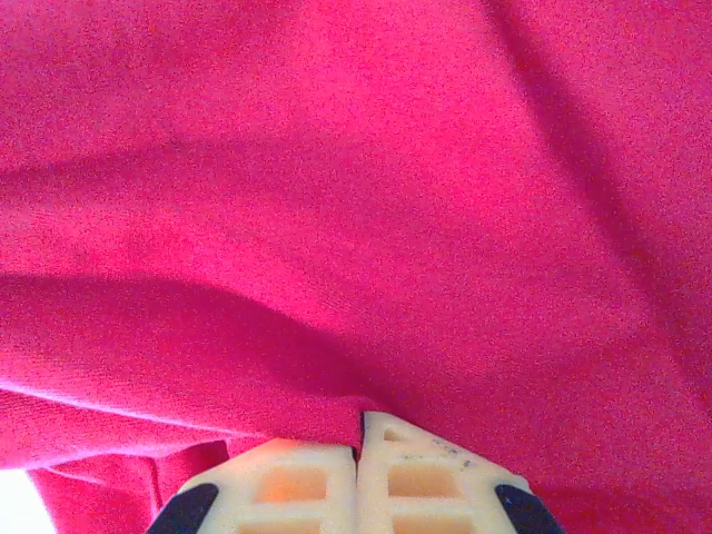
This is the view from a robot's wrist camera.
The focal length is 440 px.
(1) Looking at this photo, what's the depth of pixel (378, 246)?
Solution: That's 0.103 m.
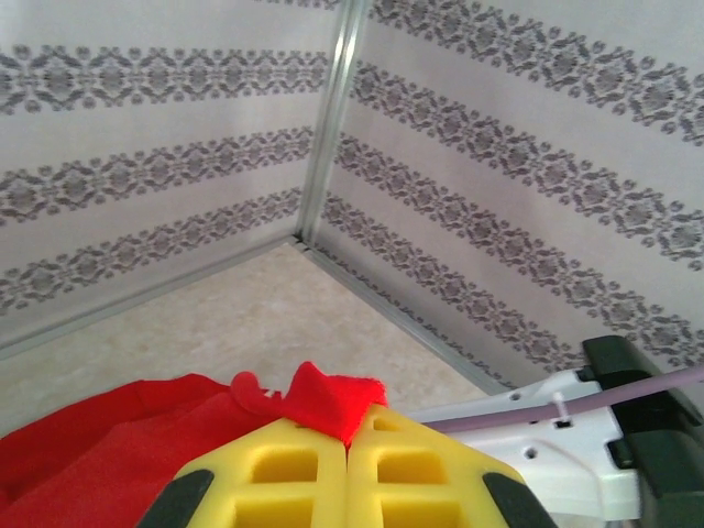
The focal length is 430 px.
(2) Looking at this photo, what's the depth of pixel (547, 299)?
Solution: That's 0.690 m.
